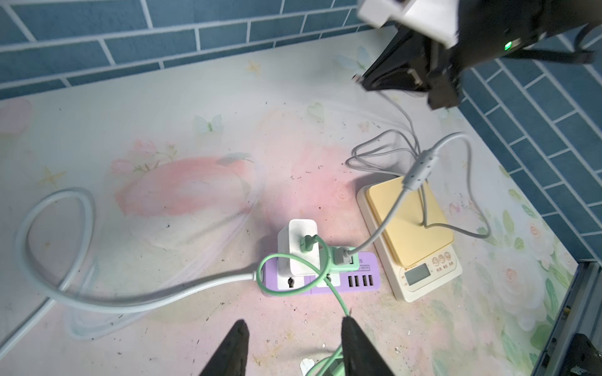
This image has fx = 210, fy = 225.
- lens-to-yellow electronic scale at <410, 221> distance (cm): 33
- the spot at <488, 270> camera distance (cm): 39
- the spot at <499, 328> farther than the purple power strip at <367, 283> by (cm): 8
- the spot at <447, 77>-to-spot at <161, 237> depth gap (cm): 8
- true distance the yellow electronic scale at <410, 221> to the purple power strip at <367, 283> (cm): 12
- depth at the spot at <374, 115> (cm): 43
